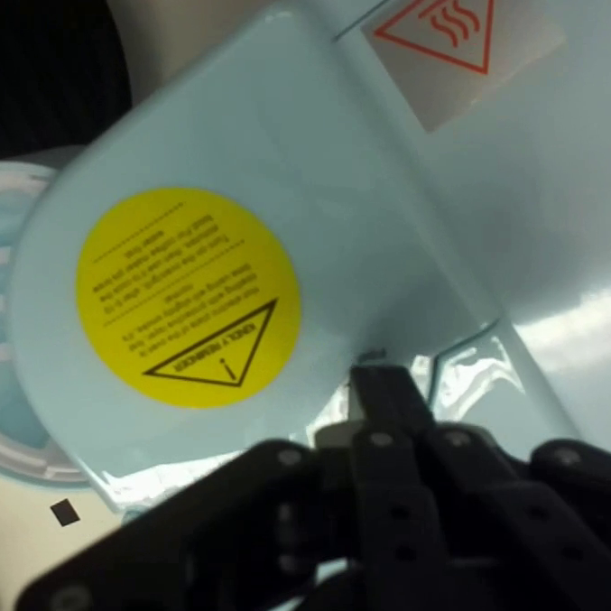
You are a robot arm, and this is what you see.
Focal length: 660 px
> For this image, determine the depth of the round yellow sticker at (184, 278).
About 0.181 metres from the camera.
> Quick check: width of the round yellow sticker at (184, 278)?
0.064 metres wide.
